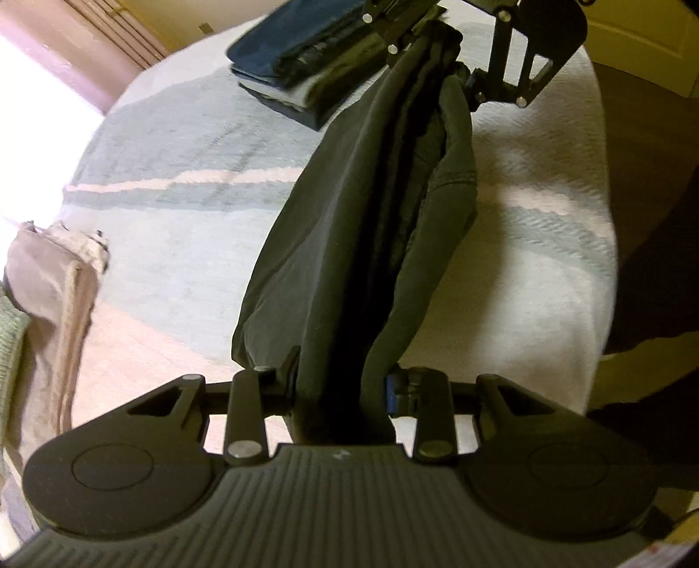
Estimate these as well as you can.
What's the z-distance of pixel (x=137, y=150) from the camera (centimeters)?
Answer:
65.3
How far is it from pixel (x=236, y=195) over to pixel (x=268, y=195) (centimeters)?
Answer:
6.5
What's nearer the camera in this picture, pixel (x=581, y=133) or pixel (x=236, y=195)?
Answer:
pixel (x=581, y=133)
is pixel (x=484, y=173) more distant from the lens than pixel (x=268, y=195)
Answer:
No
Find the distance between pixel (x=278, y=183) and the camera. Answer in centimeters.
Answer:
42.5
